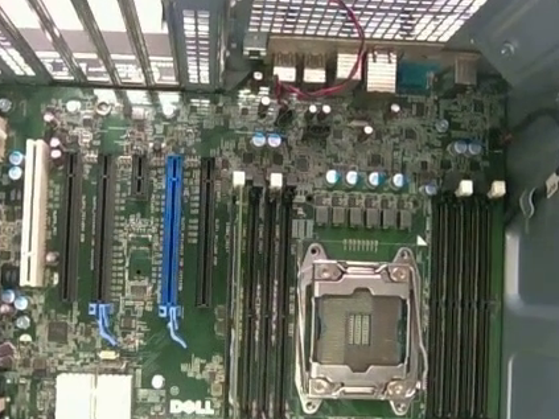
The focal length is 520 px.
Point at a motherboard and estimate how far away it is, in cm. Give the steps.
Location: (247, 271)
Endpoints: (3, 298), (500, 311)
Apparent size = √((500 - 3)² + (311 - 298)²) = 497 px
True size ≈ 30.4 cm
Depth = focal length × true size / apparent size = 520 × 30.4 / 497 = 31.8 cm
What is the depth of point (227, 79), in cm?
32.3
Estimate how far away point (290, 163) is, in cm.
32.2
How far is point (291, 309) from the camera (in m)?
0.318
